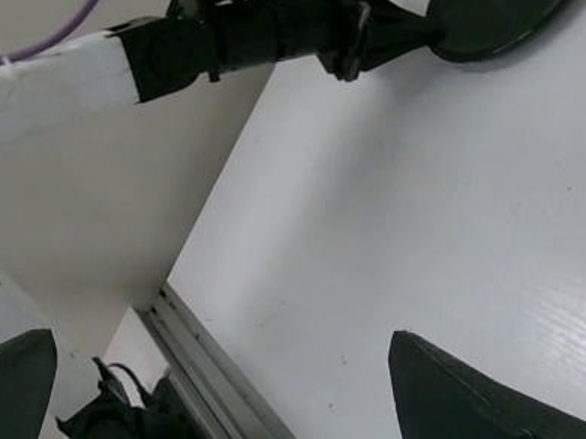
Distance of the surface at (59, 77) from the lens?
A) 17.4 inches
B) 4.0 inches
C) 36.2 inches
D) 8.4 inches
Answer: A
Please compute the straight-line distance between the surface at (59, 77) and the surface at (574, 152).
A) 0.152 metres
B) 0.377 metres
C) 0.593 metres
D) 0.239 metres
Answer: B
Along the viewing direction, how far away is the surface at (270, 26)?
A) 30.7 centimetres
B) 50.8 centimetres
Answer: B
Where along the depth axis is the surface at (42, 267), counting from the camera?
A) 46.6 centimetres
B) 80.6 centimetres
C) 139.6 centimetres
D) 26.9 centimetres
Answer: B
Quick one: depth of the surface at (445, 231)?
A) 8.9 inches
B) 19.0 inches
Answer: B
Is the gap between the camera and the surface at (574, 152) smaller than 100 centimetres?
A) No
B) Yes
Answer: B
